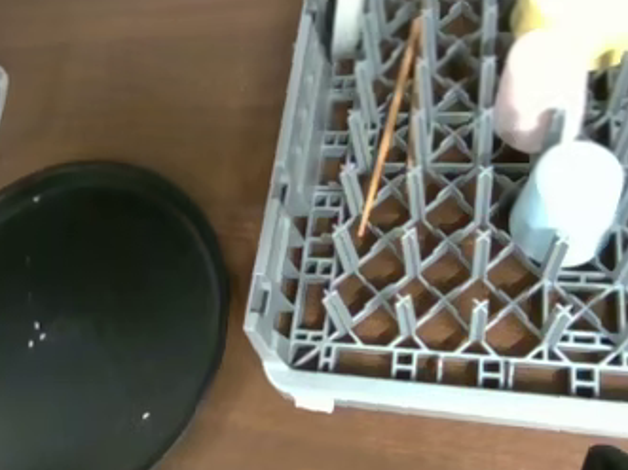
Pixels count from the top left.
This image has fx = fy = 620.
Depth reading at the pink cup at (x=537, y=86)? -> 0.482 m
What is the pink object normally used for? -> It looks like a cup, which is normally used for drinking.
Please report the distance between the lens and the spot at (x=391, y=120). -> 0.580 m
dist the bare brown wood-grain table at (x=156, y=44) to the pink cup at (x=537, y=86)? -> 0.458 m
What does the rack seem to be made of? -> The rack seems to be made of plastic.
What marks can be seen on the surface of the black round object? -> A few small white specks
